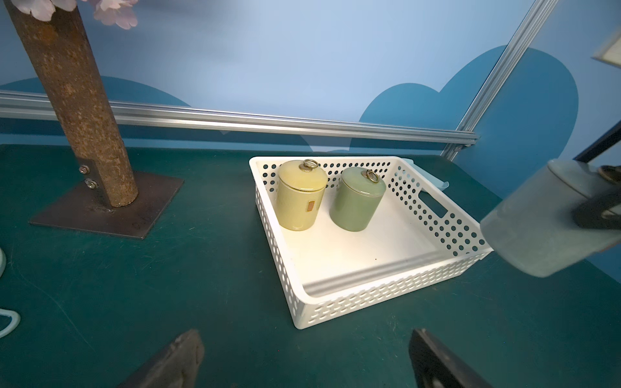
<question>which way to nudge the arm for the white basket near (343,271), left or right
A: left B: right</question>
<answer>B</answer>
<question>How far laterally do the gripper fingers have to travel to be aligned with the yellow canister near (302,178)?</question>
<answer>Left by 0.005 metres.</answer>
<question>Give me the fingertip distance to the green canister near (361,188).
A: 0.277 metres B: 0.185 metres</question>
<answer>A</answer>
